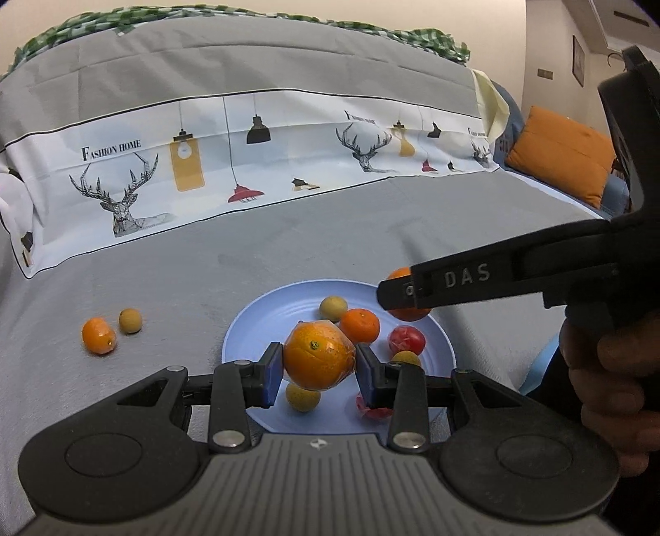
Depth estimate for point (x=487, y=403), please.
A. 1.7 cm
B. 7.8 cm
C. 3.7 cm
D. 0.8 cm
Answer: B.
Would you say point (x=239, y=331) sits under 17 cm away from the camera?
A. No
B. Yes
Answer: A.
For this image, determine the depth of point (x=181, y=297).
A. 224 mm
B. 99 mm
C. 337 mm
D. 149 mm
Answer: C.
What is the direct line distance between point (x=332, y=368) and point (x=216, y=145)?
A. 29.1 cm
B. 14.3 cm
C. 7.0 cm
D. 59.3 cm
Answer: D.
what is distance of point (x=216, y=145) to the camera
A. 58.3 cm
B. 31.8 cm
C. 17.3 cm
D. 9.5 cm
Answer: A.
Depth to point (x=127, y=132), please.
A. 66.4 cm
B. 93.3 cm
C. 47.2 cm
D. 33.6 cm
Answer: C.
